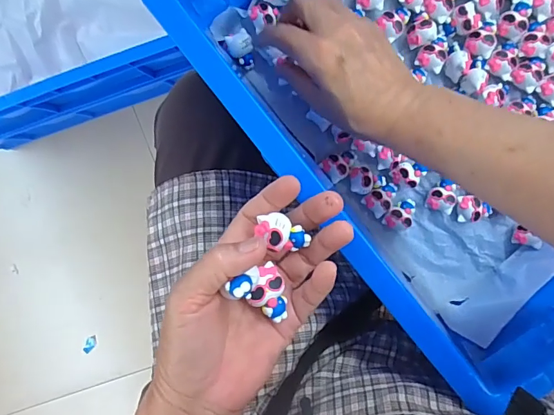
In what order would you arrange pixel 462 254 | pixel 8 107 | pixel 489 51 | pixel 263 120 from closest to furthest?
pixel 263 120 < pixel 489 51 < pixel 462 254 < pixel 8 107

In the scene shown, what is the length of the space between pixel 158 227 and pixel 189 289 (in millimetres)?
163

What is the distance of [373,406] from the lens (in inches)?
11.58

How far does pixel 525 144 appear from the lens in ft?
0.809

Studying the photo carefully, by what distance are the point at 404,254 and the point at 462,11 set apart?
0.764ft

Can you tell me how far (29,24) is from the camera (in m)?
0.678

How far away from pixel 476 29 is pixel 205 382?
0.374m

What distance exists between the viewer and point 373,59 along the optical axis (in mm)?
303

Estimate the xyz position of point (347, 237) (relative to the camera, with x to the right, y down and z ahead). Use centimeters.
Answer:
(4.1, 1.8, 24.8)

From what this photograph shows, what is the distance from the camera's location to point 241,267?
23.2cm

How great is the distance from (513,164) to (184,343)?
21.6 cm

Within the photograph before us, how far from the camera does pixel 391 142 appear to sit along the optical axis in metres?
0.302

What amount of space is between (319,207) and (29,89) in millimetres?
585

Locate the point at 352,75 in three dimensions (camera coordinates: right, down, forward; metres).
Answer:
(0.053, -0.093, 0.297)

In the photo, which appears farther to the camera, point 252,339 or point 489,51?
point 489,51

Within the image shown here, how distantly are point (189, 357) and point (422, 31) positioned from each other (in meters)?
0.337

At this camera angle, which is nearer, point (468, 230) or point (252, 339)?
point (252, 339)

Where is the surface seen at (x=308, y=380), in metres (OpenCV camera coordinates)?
(0.025, 0.136, 0.332)

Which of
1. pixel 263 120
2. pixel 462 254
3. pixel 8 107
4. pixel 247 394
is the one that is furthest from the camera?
pixel 8 107

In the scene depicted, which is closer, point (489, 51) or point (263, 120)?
point (263, 120)

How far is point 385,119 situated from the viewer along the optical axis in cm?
29.8

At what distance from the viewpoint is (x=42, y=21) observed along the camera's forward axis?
682 millimetres

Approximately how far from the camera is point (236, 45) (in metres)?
0.396
